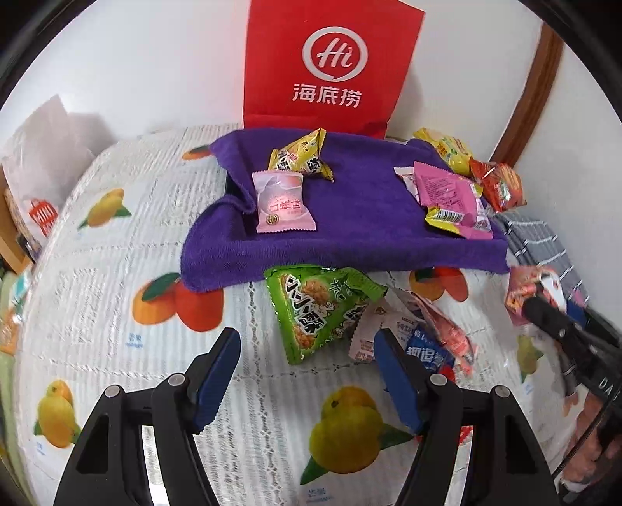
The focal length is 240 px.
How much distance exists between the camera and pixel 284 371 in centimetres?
15.5

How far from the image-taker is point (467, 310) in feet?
0.675

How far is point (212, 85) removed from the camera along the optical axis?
29.6 cm

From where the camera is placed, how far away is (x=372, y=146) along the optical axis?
1.034ft

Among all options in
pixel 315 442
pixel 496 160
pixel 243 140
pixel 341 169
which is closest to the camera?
pixel 315 442

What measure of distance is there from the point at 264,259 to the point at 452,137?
0.484 meters

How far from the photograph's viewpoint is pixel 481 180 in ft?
1.134

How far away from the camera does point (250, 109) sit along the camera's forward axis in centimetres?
26.9

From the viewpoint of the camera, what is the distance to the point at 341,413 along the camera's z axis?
0.467 ft

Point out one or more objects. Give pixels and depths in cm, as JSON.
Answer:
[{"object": "red paper bag", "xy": [331, 66], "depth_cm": 22.3}, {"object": "fruit-print tablecloth", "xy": [117, 273], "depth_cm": 17.0}, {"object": "purple towel-lined tray", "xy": [350, 218], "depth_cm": 24.3}, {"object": "pale pink packet", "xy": [282, 202], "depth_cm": 21.7}, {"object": "yellow triangular packet", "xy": [303, 156], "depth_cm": 23.7}, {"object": "bright pink packet", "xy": [447, 195], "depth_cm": 24.6}]

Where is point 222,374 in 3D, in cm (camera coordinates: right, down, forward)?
(-3.4, 4.2, 8.7)

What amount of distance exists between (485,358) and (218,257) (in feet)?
0.854

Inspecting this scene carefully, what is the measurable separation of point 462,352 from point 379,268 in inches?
4.25

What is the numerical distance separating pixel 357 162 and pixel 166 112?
357 millimetres

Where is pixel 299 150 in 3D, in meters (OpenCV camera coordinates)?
(-0.008, -0.130, 0.235)

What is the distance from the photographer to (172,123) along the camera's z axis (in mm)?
332

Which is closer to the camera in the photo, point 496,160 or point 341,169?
point 341,169
